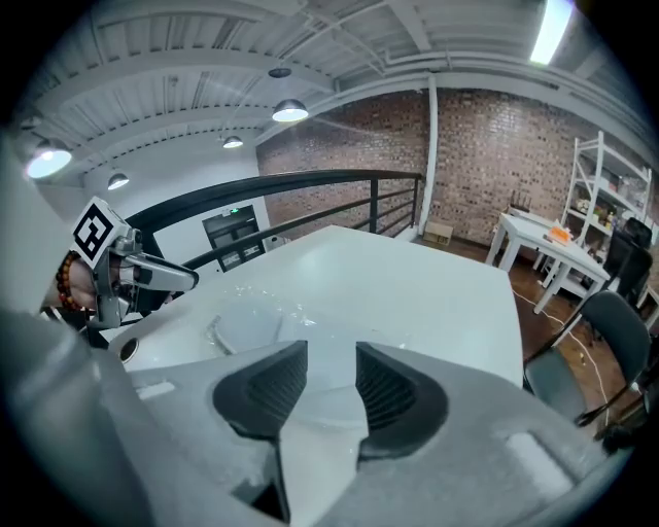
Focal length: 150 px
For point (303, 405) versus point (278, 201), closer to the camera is point (303, 405).
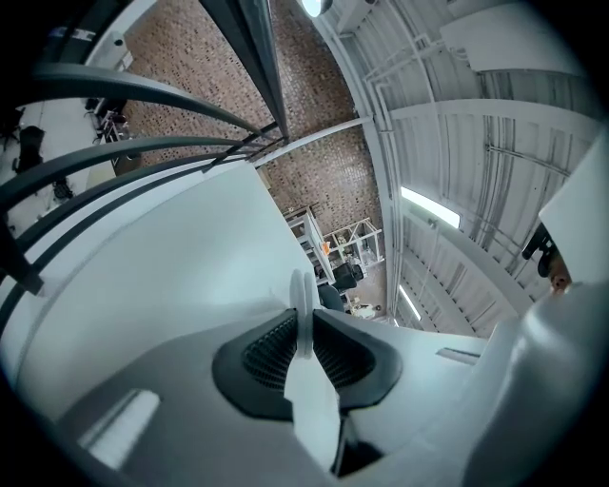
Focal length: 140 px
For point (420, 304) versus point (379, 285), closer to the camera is point (420, 304).
